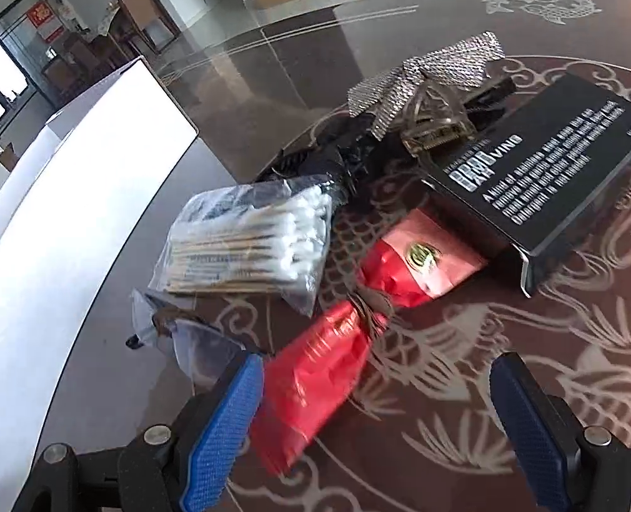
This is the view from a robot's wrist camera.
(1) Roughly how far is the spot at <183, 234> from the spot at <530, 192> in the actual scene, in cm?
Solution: They're about 20 cm apart.
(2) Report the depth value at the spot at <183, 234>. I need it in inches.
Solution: Estimated at 9 in.
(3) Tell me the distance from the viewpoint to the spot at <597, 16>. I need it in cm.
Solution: Roughly 21 cm.
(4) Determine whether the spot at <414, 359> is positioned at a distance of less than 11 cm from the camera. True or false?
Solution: false
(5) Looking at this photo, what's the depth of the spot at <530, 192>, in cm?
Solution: Close to 12 cm.
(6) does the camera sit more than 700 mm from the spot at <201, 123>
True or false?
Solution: false
